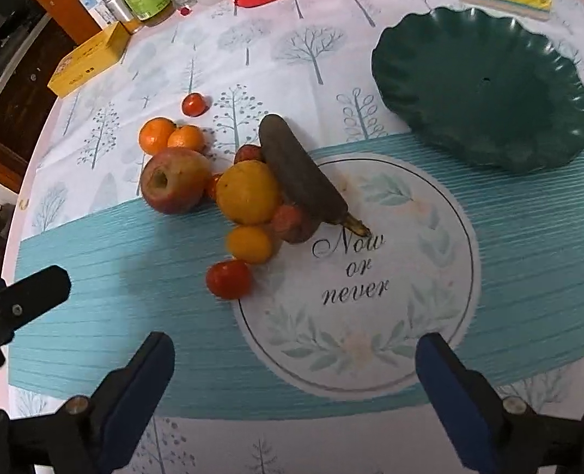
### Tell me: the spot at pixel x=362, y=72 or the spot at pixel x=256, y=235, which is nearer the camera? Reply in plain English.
The spot at pixel x=256, y=235 is nearer the lens.

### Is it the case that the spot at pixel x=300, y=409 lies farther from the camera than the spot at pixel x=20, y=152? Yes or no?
no

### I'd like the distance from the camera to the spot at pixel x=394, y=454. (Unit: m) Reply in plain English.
It's roughly 0.20 metres from the lens.

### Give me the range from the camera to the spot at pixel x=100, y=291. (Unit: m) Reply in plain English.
Roughly 0.32 metres from the viewpoint.

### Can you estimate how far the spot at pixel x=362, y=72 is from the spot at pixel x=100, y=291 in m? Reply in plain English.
They're about 0.38 metres apart.

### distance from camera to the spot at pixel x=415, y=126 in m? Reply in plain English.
That's 0.26 metres.

